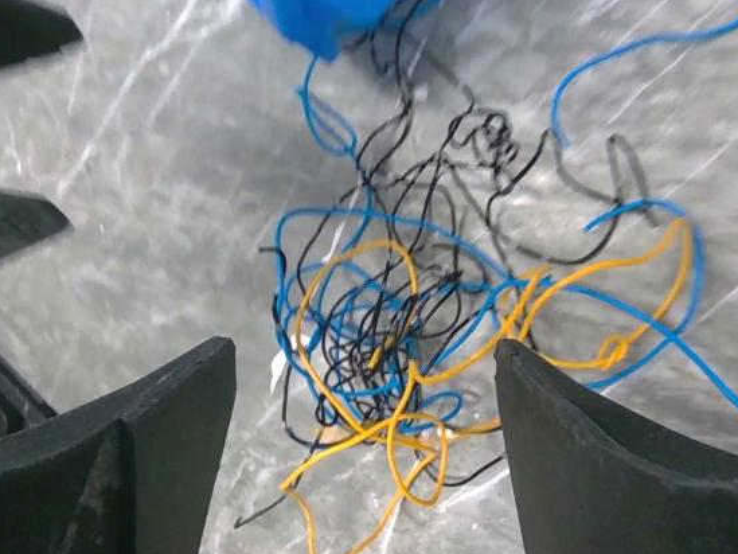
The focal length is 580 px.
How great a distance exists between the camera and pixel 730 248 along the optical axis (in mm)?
191

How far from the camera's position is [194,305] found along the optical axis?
30.8cm

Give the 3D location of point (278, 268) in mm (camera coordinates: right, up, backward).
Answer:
(-43, 4, -282)

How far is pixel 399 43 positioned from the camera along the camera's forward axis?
25.2 cm

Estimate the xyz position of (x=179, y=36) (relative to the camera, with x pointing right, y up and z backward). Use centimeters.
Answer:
(-10.2, 13.0, -31.6)

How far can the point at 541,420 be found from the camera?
101 millimetres

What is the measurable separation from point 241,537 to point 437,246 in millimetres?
175

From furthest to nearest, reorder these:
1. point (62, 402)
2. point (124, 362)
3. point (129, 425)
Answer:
1. point (62, 402)
2. point (124, 362)
3. point (129, 425)

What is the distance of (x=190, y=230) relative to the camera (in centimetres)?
31.0

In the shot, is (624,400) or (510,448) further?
(624,400)

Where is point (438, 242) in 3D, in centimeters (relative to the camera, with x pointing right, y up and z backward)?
(2.9, 1.4, -24.2)

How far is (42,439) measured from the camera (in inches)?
3.28

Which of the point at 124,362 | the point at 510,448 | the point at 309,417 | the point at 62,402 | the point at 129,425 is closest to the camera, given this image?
the point at 129,425

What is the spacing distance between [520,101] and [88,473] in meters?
0.201

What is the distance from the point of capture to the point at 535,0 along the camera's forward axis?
0.224m

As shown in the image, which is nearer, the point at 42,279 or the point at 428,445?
the point at 428,445

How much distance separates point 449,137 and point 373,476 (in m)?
0.149

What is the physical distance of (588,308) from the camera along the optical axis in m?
0.213

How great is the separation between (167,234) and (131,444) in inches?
9.67

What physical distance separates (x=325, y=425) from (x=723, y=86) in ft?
0.676

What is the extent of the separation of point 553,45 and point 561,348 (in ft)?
0.380

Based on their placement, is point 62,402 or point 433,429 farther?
point 62,402

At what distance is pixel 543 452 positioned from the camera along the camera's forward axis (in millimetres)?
101
